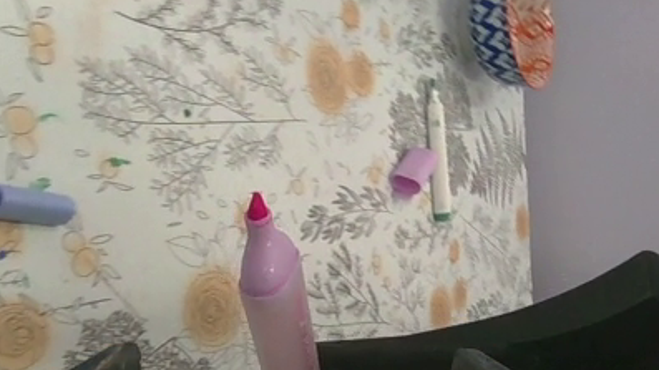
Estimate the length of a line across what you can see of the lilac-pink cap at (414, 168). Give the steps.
Physical size ≈ 4.0 cm
Opposite edges: (398, 196), (427, 149)
Size in pixels = √((427 - 398)² + (196 - 149)²) = 55 px
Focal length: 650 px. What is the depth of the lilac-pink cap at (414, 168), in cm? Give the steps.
Depth = focal length × physical size / size in pixels = 650 × 4.0 / 55 = 47.3 cm
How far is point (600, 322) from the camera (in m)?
0.185
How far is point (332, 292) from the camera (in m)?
0.413
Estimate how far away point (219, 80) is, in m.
0.332
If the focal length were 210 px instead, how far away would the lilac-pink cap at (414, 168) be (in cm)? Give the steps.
Depth = focal length × physical size / size in pixels = 210 × 4.0 / 55 = 15.3 cm
